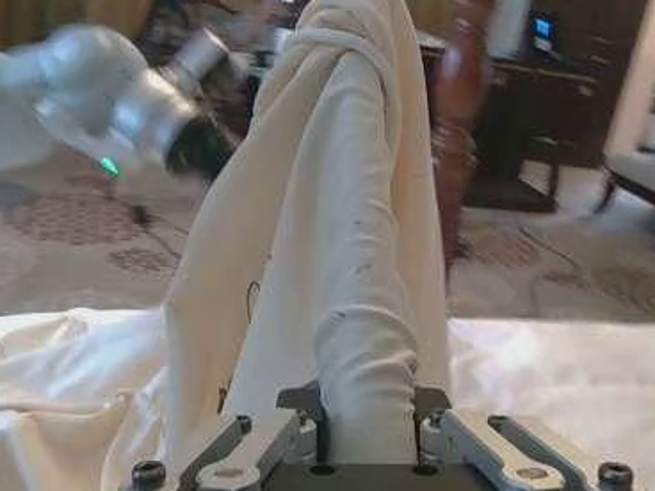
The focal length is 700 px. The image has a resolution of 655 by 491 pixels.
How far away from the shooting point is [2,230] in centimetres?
255.7

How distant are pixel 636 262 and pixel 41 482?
343.7 centimetres

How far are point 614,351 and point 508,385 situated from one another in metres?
0.233

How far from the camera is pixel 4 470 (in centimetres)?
60.6

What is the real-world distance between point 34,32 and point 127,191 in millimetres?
2070

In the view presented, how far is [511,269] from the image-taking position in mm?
3136

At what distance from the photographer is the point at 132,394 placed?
70.8 cm

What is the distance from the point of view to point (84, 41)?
59.2cm

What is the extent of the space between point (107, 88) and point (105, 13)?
4600 millimetres

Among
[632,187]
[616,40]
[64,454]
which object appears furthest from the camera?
[616,40]

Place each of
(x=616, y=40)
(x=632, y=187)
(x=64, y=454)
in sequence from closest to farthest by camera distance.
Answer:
(x=64, y=454), (x=632, y=187), (x=616, y=40)

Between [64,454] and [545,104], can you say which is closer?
[64,454]

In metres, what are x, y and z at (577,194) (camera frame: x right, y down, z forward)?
(1.638, -0.334, 4.563)

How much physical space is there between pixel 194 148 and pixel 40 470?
1.023 ft

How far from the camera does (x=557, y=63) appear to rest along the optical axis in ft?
12.524

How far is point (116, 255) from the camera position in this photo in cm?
252.9

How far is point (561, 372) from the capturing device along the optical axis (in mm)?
941

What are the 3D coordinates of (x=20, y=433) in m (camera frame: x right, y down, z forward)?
(-0.273, 0.167, 0.616)

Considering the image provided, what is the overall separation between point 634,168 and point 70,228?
2997 mm

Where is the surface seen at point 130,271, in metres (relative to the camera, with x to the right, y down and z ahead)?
(-0.683, 0.089, 2.420)

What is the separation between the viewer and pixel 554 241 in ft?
11.854

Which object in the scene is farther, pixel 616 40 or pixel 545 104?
pixel 616 40
